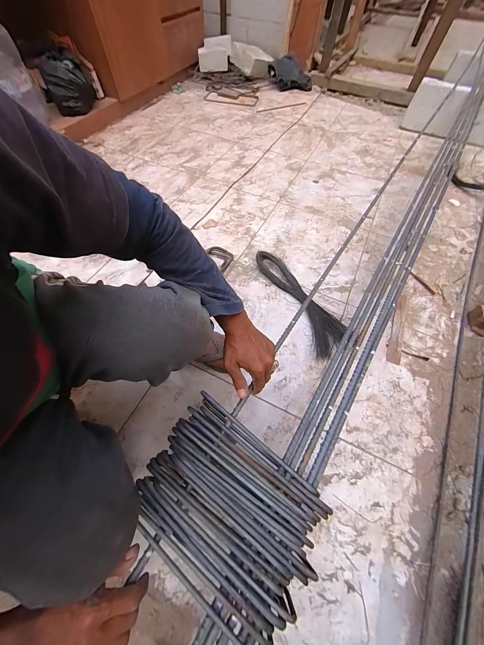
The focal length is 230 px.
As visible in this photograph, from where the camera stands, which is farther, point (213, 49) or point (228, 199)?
point (213, 49)

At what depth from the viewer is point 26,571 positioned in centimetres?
19.2

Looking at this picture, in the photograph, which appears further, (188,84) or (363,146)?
(188,84)

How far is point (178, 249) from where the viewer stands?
0.33 m

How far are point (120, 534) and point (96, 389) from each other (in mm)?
468

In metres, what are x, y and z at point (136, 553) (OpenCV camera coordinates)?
(-0.134, 0.293, 0.297)

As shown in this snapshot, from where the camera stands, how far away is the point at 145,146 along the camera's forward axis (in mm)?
1277

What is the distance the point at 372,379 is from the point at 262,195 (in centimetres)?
88.8

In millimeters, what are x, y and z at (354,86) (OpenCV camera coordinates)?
(822, -1721, 1708)

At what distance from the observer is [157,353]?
0.735 ft

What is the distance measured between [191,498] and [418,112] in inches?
82.07

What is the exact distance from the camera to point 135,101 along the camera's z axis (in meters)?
1.44

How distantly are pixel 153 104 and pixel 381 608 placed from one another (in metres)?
2.39

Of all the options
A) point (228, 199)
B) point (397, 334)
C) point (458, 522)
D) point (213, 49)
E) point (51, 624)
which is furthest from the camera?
point (213, 49)

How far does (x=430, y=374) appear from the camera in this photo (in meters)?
0.66

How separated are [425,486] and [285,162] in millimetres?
1394

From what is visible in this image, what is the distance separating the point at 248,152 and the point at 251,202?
0.45m

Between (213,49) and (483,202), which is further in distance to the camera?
(213,49)

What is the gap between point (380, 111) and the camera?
1608 millimetres

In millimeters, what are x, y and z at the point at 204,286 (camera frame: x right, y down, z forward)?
(-57, -55, 352)

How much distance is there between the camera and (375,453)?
0.55m

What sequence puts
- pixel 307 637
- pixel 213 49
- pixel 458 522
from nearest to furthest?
pixel 307 637 < pixel 458 522 < pixel 213 49

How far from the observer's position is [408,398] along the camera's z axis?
62.1 centimetres
